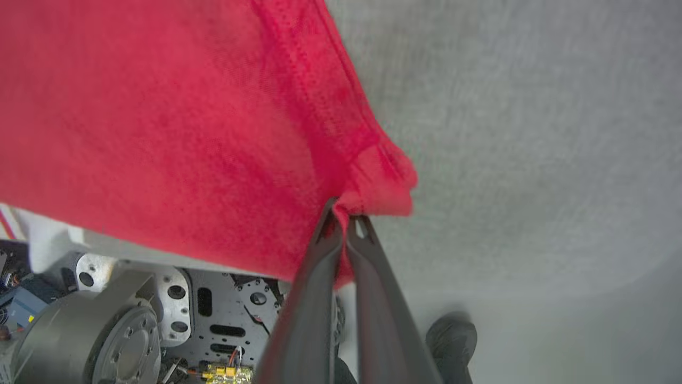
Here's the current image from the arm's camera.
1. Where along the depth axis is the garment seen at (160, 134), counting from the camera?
I'd estimate 0.107 meters.
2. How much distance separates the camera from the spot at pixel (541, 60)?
Its depth is about 0.107 meters.
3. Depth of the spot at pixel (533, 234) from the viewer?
It's 0.146 meters away.
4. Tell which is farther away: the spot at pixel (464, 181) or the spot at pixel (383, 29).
That's the spot at pixel (464, 181).
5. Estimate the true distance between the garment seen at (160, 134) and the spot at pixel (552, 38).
Best guess: 0.169 meters.
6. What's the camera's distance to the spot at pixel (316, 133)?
0.105 meters or so.
